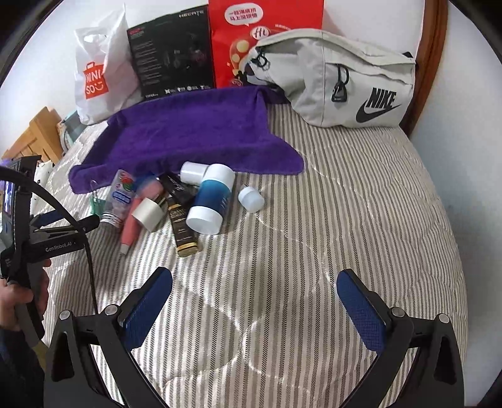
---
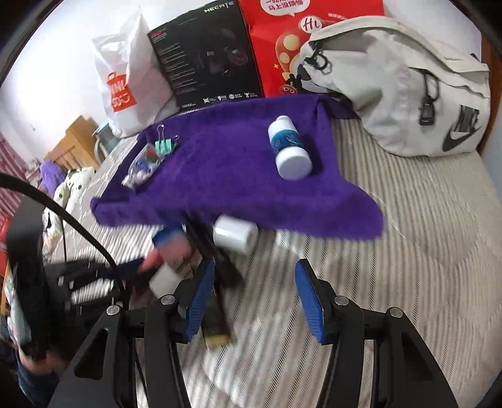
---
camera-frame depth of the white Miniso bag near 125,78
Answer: 10.5 inches
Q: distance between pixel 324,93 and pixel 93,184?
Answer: 21.7 inches
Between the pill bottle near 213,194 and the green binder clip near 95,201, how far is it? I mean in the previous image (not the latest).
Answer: 7.7 inches
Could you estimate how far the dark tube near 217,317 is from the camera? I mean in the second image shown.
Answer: 5.5 inches
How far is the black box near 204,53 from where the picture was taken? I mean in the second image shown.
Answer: 10.5 inches
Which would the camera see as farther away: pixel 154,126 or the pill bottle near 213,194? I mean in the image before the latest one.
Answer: pixel 154,126
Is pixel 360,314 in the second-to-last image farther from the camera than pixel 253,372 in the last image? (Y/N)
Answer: N
